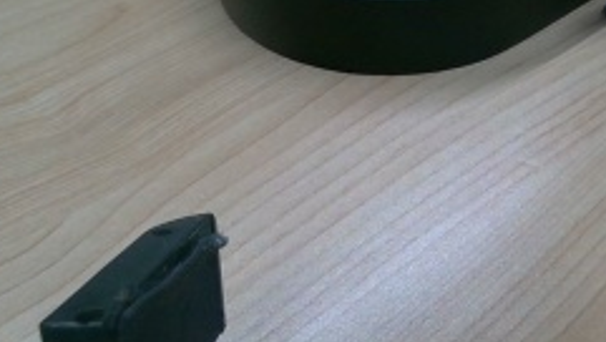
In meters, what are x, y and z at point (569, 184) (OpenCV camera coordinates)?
(0.082, 0.004, 0.159)

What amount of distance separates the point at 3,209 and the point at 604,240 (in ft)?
0.586

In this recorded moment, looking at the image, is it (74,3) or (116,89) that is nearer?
(116,89)

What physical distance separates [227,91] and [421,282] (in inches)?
4.03

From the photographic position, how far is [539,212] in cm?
15.4

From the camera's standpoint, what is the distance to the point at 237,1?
0.217 meters

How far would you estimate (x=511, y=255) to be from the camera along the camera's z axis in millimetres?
145

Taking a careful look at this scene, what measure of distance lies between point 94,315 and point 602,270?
0.420 feet

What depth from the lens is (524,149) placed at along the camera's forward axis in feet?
0.561

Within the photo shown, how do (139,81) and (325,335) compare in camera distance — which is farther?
(139,81)

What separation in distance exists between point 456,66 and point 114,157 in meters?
0.123

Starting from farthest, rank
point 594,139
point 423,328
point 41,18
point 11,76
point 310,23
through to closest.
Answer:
1. point 41,18
2. point 11,76
3. point 310,23
4. point 594,139
5. point 423,328

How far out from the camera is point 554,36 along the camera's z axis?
0.207m

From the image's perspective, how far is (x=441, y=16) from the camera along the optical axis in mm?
185

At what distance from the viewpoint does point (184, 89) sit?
8.15 inches

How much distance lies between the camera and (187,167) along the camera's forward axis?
0.594 ft

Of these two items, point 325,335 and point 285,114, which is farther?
point 285,114

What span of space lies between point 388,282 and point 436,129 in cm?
6.1

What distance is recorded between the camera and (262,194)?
0.559ft

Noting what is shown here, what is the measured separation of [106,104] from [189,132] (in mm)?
36

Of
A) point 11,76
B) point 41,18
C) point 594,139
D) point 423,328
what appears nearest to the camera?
point 423,328

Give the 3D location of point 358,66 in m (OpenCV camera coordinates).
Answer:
(0.021, -0.038, 0.201)

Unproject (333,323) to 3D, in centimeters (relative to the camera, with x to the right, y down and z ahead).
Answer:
(0.8, 3.9, 13.9)
